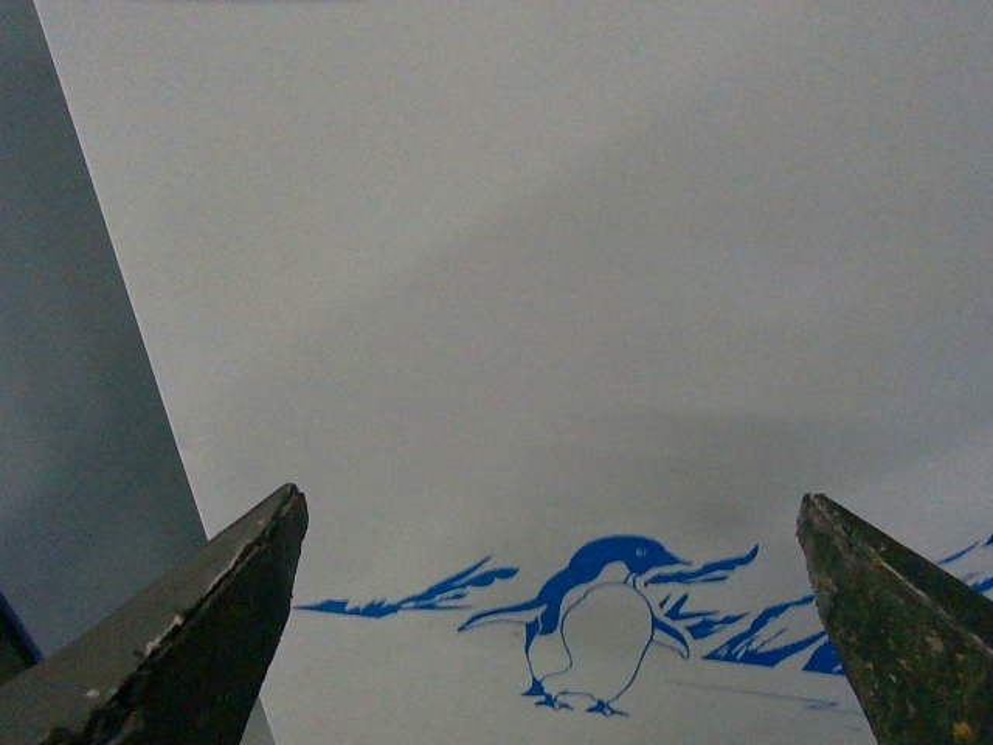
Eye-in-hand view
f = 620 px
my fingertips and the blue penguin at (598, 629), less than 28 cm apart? Yes
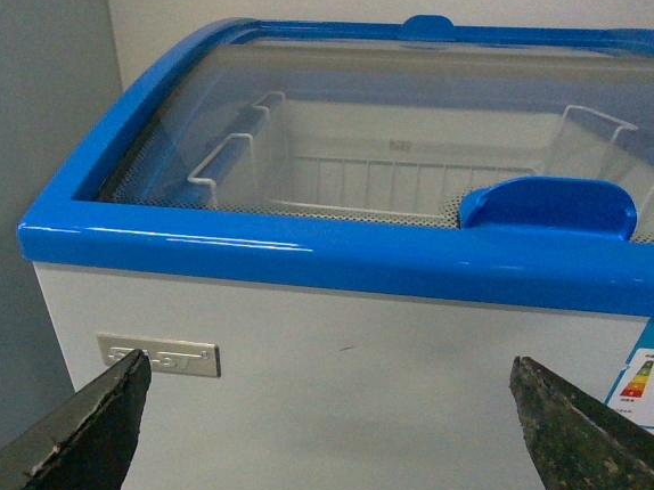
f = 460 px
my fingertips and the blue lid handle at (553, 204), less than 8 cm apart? No
